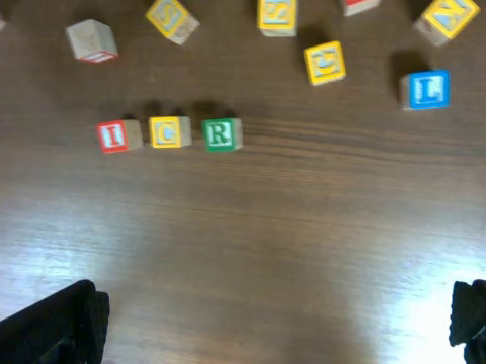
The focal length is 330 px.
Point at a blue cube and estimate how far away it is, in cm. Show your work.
Pixel: (425, 89)
Endpoints: (425, 71), (427, 109)
Apparent size = sqrt((427 - 425)^2 + (109 - 71)^2) = 38 px
Real size: about 3.1 cm
Depth = focal length * real size / apparent size = 330 * 3.1 / 38 = 26.9 cm
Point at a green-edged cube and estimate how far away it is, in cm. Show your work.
Pixel: (221, 129)
Endpoints: (221, 119), (224, 151)
Apparent size = sqrt((224 - 221)^2 + (151 - 119)^2) = 32 px
Real size: about 3.0 cm
Depth = focal length * real size / apparent size = 330 * 3.0 / 32 = 30.9 cm
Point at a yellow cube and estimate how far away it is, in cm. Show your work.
Pixel: (324, 57)
Endpoints: (320, 44), (329, 80)
Apparent size = sqrt((329 - 320)^2 + (80 - 44)^2) = 37 px
Real size: about 3.2 cm
Depth = focal length * real size / apparent size = 330 * 3.2 / 37 = 28.5 cm
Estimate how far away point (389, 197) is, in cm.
33.2
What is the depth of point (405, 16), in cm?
29.8
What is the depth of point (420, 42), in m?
0.300
